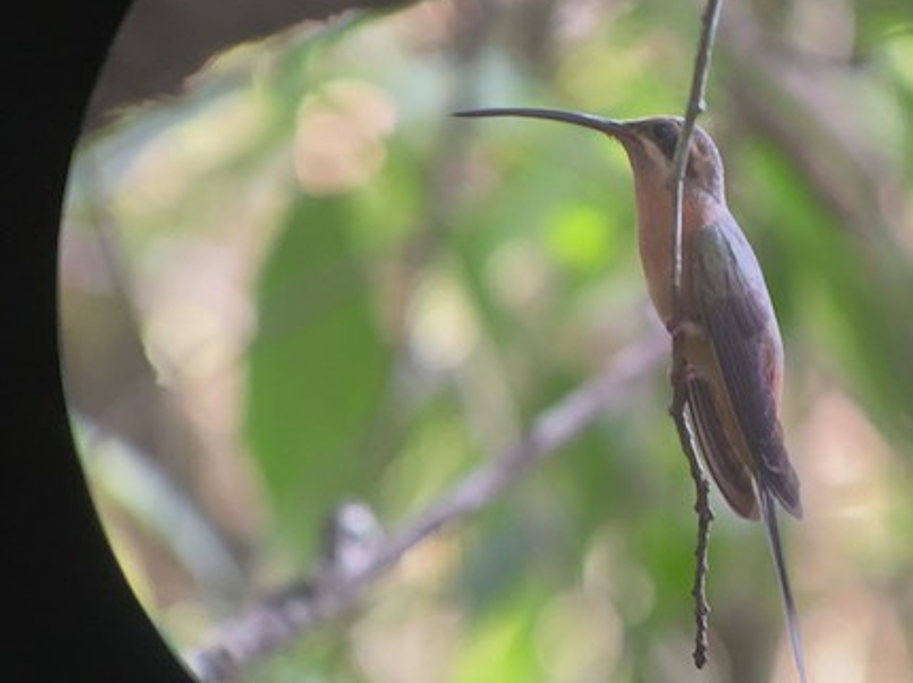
estimated depth of the green leaf at (313, 368): 26 inches
the point at (897, 274) camera range: 27 inches
measured depth of the point at (650, 92): 25 inches
depth at the point at (731, 501): 26 inches
the point at (224, 505) z distance from camera: 27 inches
